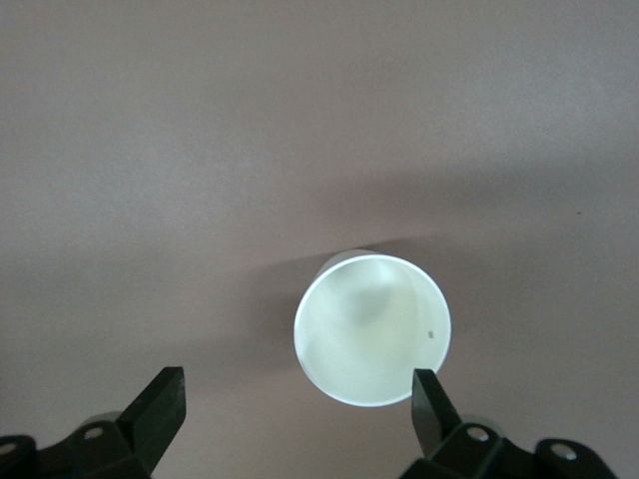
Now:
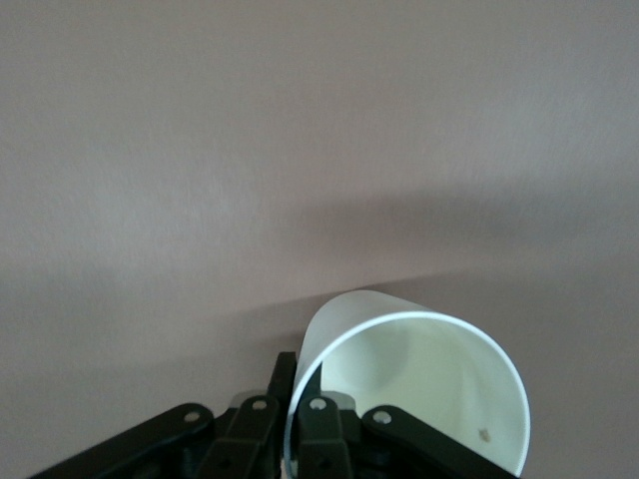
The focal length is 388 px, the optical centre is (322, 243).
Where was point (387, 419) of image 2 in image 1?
on the gripper
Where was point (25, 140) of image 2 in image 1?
[89, 109]
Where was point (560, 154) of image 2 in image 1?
[511, 114]
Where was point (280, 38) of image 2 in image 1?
[286, 23]
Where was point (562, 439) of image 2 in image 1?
[508, 338]
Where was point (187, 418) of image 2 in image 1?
on the gripper
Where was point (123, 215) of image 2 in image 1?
[167, 167]
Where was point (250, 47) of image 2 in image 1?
[263, 30]
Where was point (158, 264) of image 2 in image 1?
[195, 206]
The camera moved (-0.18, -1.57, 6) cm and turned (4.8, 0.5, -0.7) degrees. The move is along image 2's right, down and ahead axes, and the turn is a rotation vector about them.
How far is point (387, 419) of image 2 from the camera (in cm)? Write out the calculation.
Match in image 1: it moves with the camera, so can't triangulate
Depth ~ 10.9 cm
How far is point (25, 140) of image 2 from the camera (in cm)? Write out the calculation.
Match in image 1: (89, 109)
Lens distortion: small
Without the rotation = (89, 109) rotated by (-4.8, -0.5, 0.7) degrees = (92, 141)
Disparity in x = 92 - 25 = 67 px
Pixels from centre = 92 - 322 = -230 px
Depth = (focal length * move right - pixels from centre * move ahead) / disparity = (388 * (-0.18) - (-230) * 6) / 67 = (-69.84 - (-1380)) / 67 = 1310.16 / 67 = 19.6 cm
